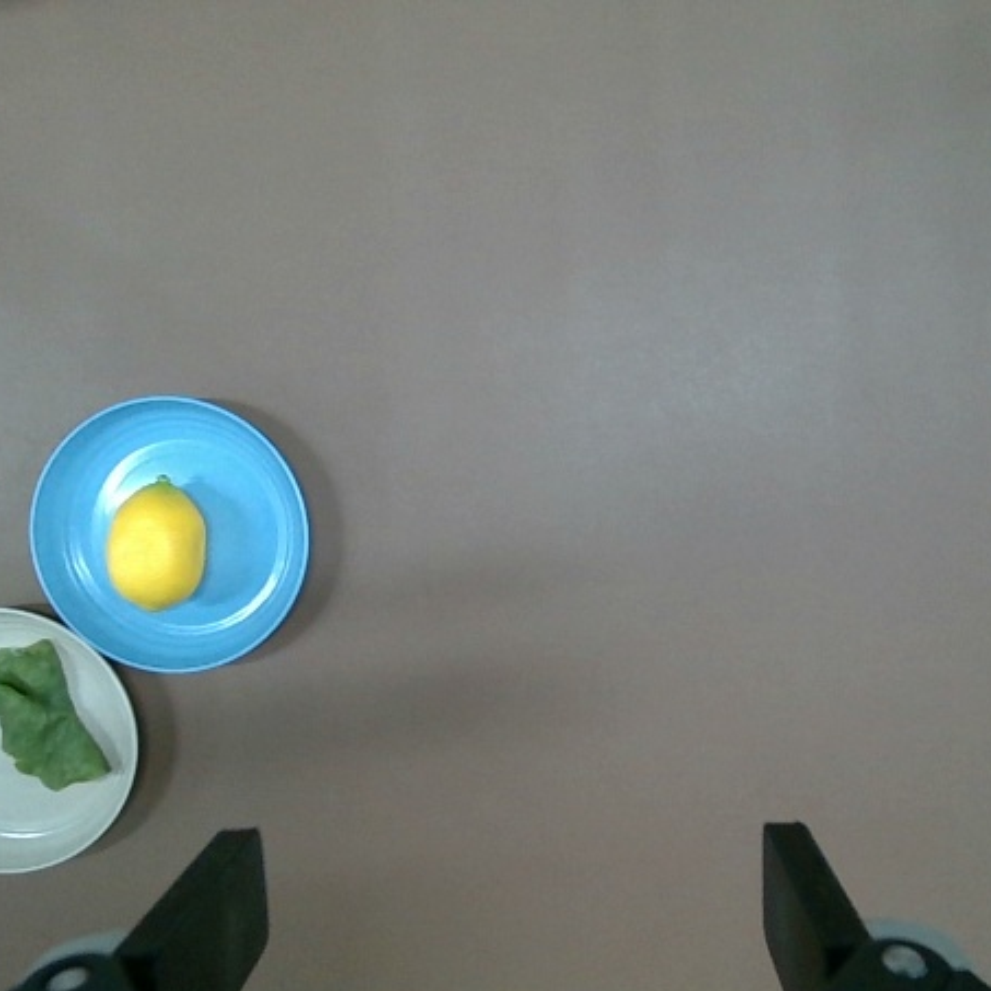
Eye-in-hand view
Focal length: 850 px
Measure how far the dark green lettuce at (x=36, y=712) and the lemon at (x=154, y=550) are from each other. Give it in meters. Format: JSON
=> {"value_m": 0.168}
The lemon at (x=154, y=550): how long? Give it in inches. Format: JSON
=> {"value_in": 3.5}
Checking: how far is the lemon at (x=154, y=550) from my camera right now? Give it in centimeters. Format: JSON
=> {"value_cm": 55.9}
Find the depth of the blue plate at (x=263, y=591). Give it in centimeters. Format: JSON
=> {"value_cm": 61.6}
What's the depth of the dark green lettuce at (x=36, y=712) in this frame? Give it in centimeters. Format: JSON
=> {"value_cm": 60.6}
